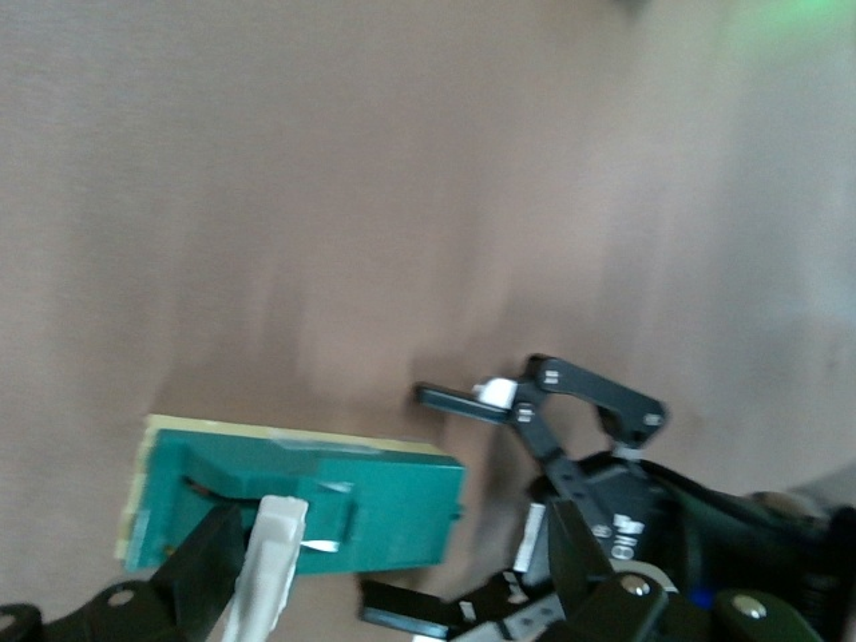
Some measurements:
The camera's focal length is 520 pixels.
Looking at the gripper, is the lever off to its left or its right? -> left
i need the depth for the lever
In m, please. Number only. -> 0.129
